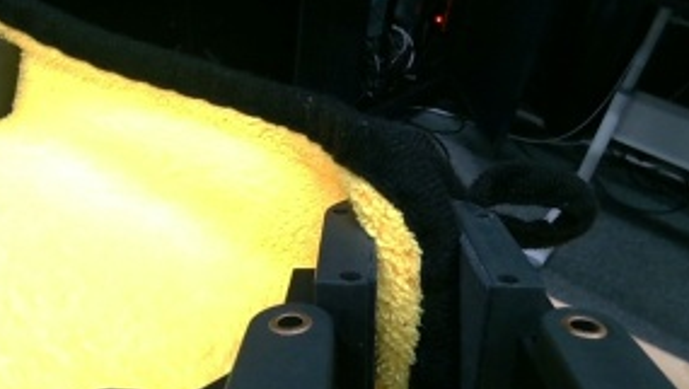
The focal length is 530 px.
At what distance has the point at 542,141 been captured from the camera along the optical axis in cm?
181.5

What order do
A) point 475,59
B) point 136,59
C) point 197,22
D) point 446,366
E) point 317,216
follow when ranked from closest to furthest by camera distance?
1. point 446,366
2. point 317,216
3. point 136,59
4. point 197,22
5. point 475,59

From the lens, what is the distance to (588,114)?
1760 mm

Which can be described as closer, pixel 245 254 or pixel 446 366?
pixel 446 366

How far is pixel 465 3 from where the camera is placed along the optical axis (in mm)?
1746

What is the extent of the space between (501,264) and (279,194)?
6.1cm

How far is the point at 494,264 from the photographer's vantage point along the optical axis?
8.0 cm

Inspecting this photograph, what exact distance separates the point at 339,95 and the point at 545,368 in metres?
1.53

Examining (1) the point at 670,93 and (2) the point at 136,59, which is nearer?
(2) the point at 136,59

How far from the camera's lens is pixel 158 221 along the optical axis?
128 mm

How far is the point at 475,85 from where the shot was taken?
1678 mm

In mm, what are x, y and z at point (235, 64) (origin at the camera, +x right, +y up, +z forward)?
(-316, 379, 1571)

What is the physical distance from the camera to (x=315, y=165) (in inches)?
4.87

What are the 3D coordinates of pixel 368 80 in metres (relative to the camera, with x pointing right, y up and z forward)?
(0.078, 0.355, 1.674)

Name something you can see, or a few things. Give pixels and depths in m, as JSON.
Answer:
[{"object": "cloth", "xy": [71, 300], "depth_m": 0.111}]

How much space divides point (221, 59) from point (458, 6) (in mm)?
806

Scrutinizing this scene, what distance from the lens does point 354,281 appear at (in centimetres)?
7.7

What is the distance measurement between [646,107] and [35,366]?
60.86 inches
